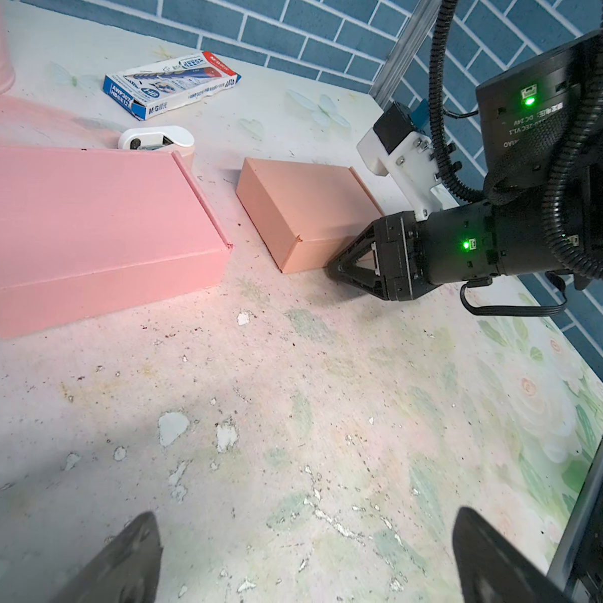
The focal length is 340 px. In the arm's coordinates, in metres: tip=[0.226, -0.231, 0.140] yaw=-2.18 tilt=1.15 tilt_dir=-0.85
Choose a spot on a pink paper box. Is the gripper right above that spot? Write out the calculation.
Pink paper box: at (87, 233)
Where the gripper would land: (189, 562)
Offset right in the picture ≈ -0.103 m
Offset up in the picture ≈ 0.158 m
Picture right, in the arm's axes = (cos(yaw), sin(yaw)) = (cos(-2.18), sin(-2.18)) = (-0.572, -0.820)
Picture up, in the arm's axes = (-sin(yaw), cos(yaw)) = (0.820, -0.572)
Move = offset right × picture right + offset up × picture up = -0.103 × (-0.572, -0.820) + 0.158 × (0.820, -0.572) = (0.188, -0.006) m
New position = tip + move = (0.226, -0.231) + (0.188, -0.006) = (0.414, -0.237) m
Length of the move = √(0.188² + (-0.006)²) = 0.188 m
Lined up (within 0.02 m)? 0.188 ≥ 0.02, so no
